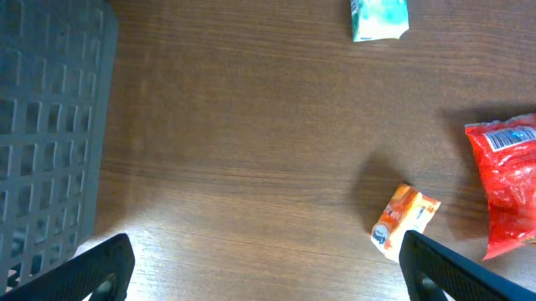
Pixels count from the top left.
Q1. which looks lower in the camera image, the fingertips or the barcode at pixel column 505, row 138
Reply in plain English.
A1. The fingertips are lower in the camera image.

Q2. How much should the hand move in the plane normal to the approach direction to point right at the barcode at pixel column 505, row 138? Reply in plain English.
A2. To line the gripper up with the barcode at pixel column 505, row 138 in its own frame, it should move 23.9 cm right and 3.5 cm down.

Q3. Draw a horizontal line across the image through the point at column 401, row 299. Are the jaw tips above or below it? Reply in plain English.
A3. In the image, the jaw tips are above the point at column 401, row 299.

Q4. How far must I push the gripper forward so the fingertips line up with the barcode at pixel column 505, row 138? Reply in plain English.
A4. For the fingertips to be even with the barcode at pixel column 505, row 138, the arm must advance 17.9 cm.

